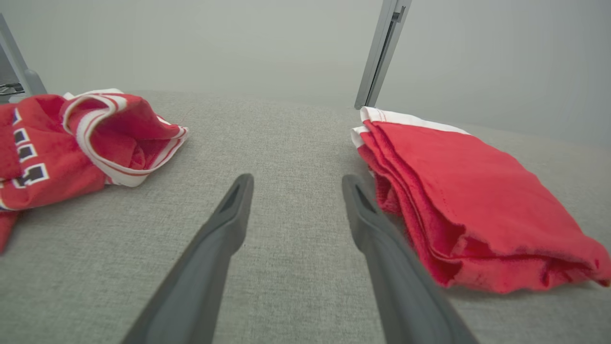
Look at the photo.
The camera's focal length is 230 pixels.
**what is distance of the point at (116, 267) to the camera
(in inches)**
approx. 5.7 inches

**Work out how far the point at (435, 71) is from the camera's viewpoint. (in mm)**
approx. 631 millimeters

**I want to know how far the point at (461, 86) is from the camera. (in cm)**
approx. 64.8 centimeters

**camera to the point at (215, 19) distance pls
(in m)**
approx. 0.561 meters

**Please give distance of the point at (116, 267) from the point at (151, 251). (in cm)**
approx. 2.1 centimeters

